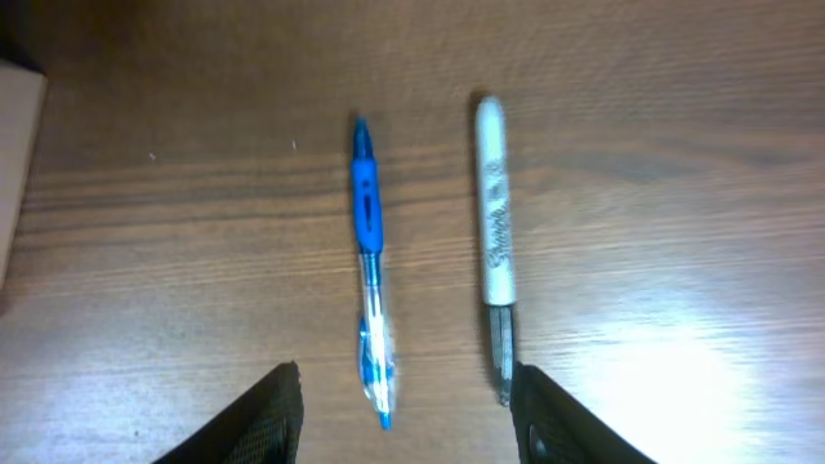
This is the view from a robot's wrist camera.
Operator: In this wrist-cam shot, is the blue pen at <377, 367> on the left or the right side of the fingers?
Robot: Hmm, left.
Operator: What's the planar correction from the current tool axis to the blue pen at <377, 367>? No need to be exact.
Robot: You'd move 2 centimeters left and 7 centimeters down.
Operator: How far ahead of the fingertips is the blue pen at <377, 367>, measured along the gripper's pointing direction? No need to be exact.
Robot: Around 8 centimeters to go.
